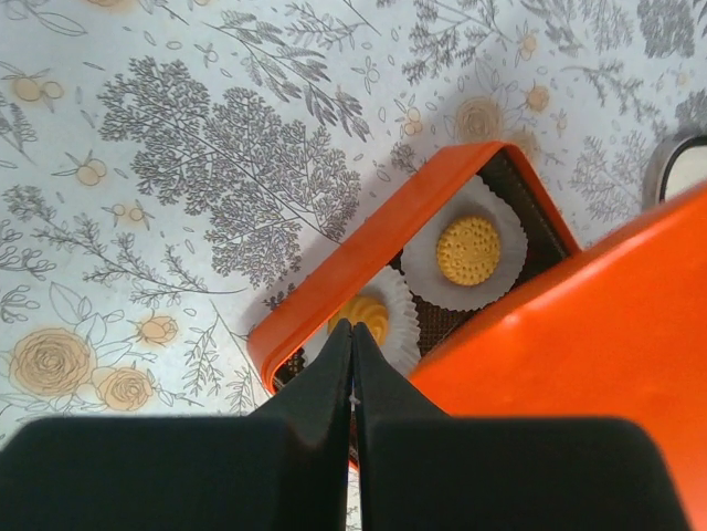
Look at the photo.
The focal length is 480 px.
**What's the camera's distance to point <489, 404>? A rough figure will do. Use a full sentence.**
From where the picture was taken, point <489, 404> is about 0.19 m away.

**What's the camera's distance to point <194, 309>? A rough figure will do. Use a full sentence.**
From where the picture was taken, point <194, 309> is about 0.28 m away.

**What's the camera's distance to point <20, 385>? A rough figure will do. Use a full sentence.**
From where the picture was taken, point <20, 385> is about 0.26 m away.

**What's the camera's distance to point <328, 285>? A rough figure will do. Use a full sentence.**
From where the picture was taken, point <328, 285> is about 0.28 m away.

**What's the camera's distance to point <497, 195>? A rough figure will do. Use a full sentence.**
From where the picture was taken, point <497, 195> is about 0.32 m away.

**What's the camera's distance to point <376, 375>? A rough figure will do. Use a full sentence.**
From where the picture was taken, point <376, 375> is about 0.10 m away.

